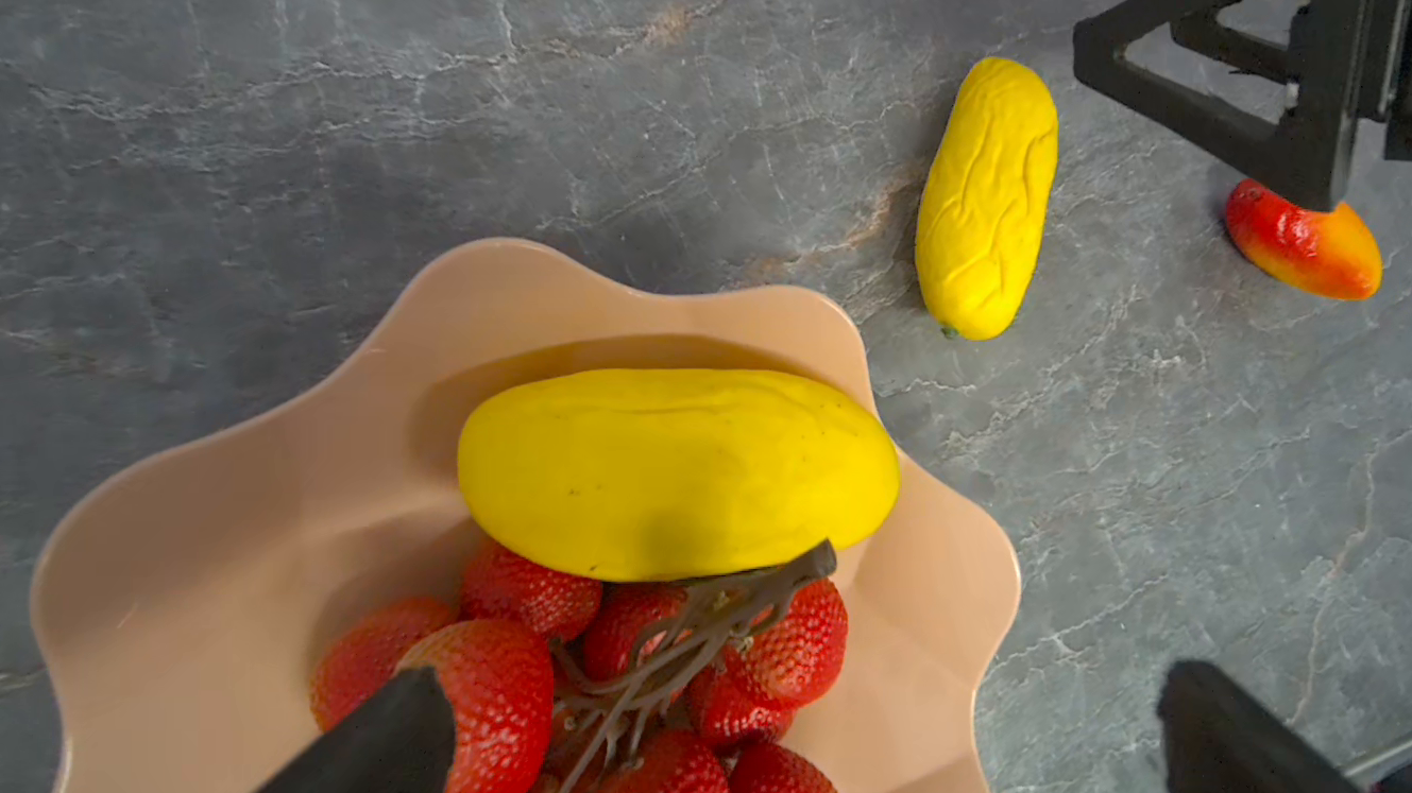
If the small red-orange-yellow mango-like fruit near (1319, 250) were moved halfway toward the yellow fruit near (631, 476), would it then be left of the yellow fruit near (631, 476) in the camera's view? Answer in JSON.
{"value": "no"}
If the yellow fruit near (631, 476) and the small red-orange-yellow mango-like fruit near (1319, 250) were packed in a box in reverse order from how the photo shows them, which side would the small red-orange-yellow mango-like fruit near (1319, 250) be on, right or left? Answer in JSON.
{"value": "left"}
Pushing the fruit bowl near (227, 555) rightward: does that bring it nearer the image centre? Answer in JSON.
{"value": "yes"}
